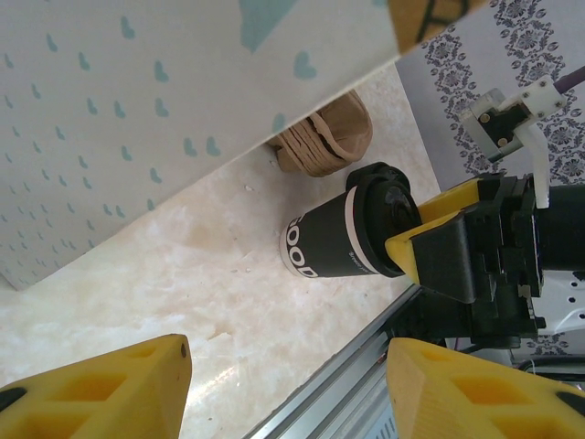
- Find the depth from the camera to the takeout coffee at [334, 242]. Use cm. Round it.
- 31 cm
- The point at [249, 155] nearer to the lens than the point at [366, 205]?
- no
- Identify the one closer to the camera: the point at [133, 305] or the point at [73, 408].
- the point at [73, 408]
